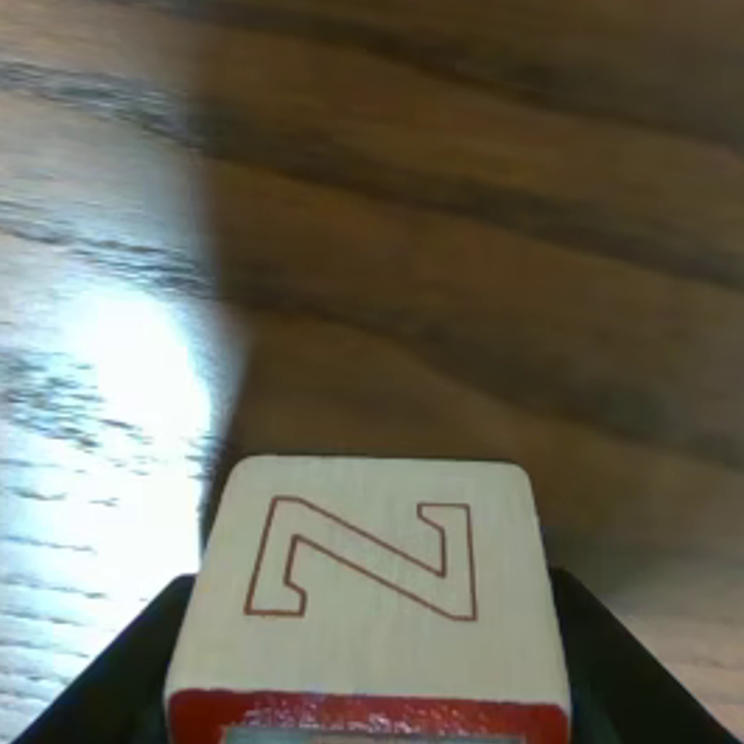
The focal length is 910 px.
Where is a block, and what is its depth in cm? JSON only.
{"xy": [370, 695], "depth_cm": 6.7}
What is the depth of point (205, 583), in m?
0.077
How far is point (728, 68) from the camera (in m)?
0.075
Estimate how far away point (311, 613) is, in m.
0.073
